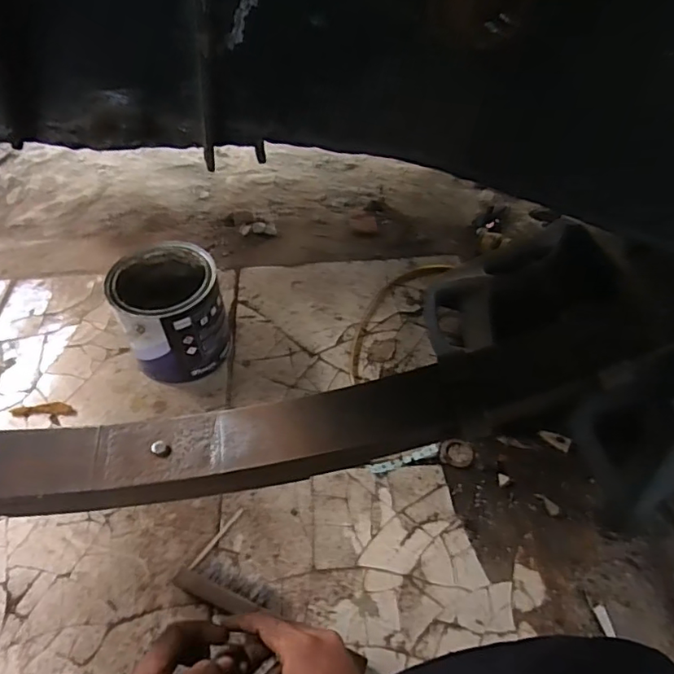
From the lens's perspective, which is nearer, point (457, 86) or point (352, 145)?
point (352, 145)

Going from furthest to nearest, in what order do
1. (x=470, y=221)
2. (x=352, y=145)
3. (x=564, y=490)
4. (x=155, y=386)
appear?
(x=470, y=221) → (x=155, y=386) → (x=564, y=490) → (x=352, y=145)

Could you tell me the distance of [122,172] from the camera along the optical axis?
3.615 ft

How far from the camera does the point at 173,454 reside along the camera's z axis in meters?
0.453

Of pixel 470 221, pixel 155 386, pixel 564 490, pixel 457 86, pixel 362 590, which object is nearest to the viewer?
pixel 457 86

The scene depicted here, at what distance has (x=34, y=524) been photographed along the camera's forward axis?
0.652m

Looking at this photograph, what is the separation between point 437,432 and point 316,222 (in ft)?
2.070

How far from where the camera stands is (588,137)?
18.75 inches

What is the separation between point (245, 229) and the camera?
3.252 feet

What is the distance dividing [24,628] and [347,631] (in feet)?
1.165

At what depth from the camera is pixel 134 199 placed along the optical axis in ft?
3.344

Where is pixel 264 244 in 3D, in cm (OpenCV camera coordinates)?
(-13.3, -17.0, 97.6)

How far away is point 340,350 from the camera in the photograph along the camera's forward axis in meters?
0.820

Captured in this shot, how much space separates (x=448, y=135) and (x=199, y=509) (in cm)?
53.5

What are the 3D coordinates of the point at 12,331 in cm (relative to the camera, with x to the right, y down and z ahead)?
(-51.9, -0.8, 84.8)

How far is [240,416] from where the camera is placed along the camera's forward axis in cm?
47.2

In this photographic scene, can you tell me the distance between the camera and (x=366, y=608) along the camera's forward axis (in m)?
0.597

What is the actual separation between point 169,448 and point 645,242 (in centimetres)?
43.0

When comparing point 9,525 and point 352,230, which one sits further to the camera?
point 352,230

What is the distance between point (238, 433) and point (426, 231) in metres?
0.624

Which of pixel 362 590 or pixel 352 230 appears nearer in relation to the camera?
pixel 362 590

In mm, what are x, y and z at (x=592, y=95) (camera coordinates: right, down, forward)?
(226, -214, 470)

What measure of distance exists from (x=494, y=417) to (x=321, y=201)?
2.270 feet
